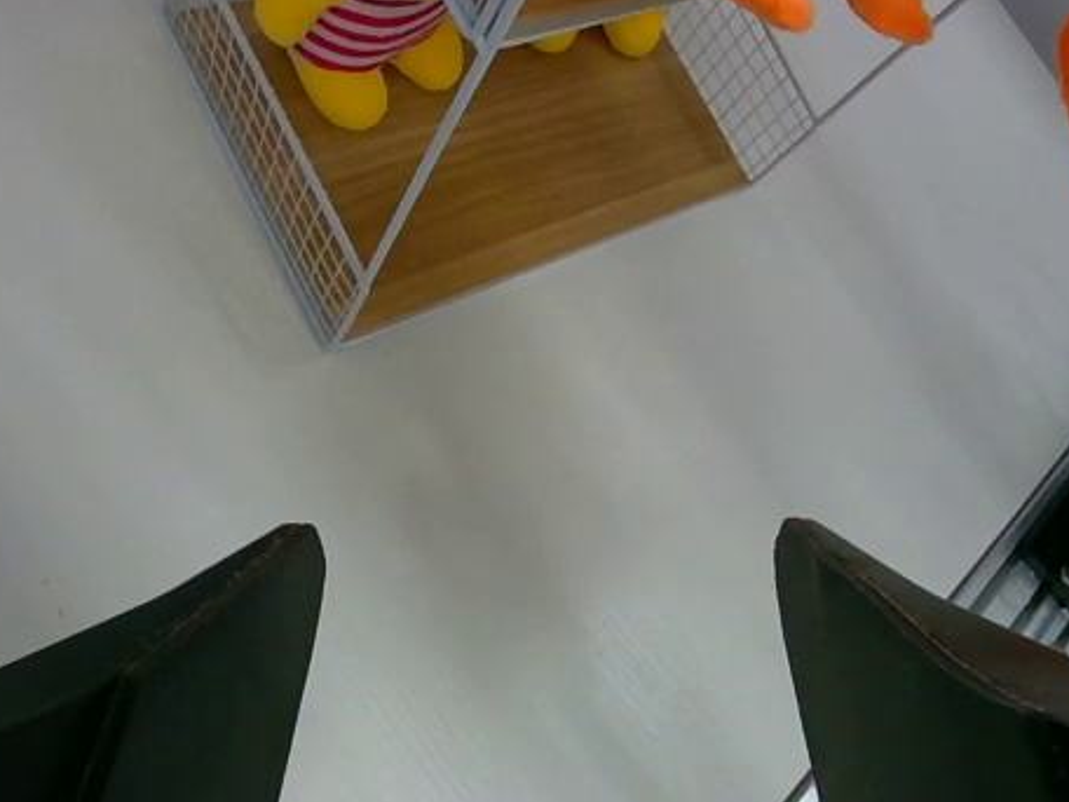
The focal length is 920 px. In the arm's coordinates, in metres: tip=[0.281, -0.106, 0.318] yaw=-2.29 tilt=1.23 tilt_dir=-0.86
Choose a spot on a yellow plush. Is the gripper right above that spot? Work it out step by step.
Yellow plush: at (352, 5)
Where the gripper would land: (314, 675)
Gap right in the picture ≈ -0.018 m, ignoring height (the point only appears right of the landing spot because of the viewpoint)
Gap up in the picture ≈ 0.290 m
Picture right, in the arm's axes = (cos(yaw), sin(yaw)) = (cos(-2.29), sin(-2.29)) = (-0.659, -0.752)
Picture up, in the arm's axes = (-sin(yaw), cos(yaw)) = (0.752, -0.659)
Move = gap right × picture right + gap up × picture up = -0.018 × (-0.659, -0.752) + 0.290 × (0.752, -0.659) = (0.230, -0.178) m
Goal = tip + move = (0.281, -0.106) + (0.230, -0.178) = (0.511, -0.284) m
Distance to move = √(0.230² + (-0.178)²) = 0.291 m
Lined up (within 0.02 m)? 0.291 ≥ 0.02, so no
